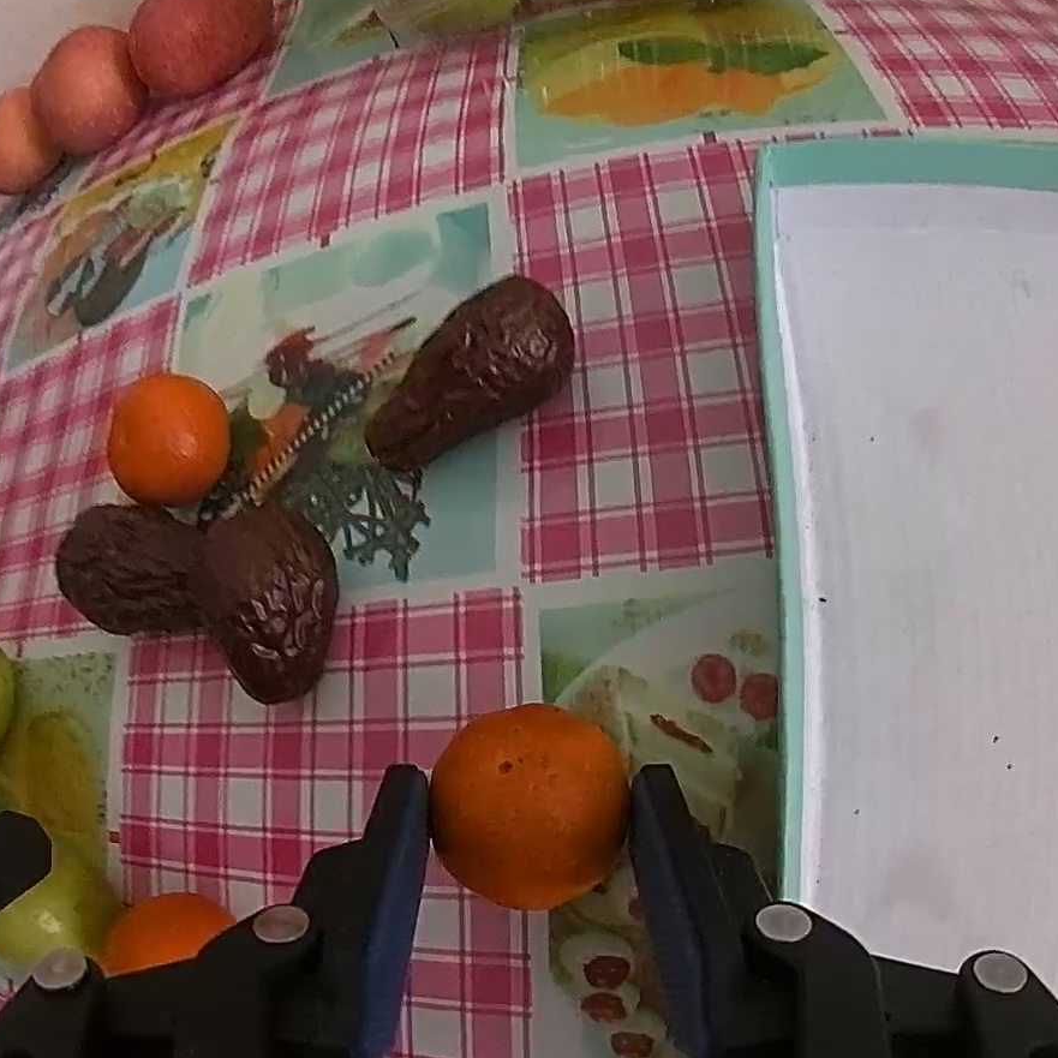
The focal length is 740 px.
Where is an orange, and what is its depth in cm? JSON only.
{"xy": [527, 788], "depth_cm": 11.4}
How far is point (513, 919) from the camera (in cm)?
14.6
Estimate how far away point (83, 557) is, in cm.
17.1
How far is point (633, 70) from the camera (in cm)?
19.7
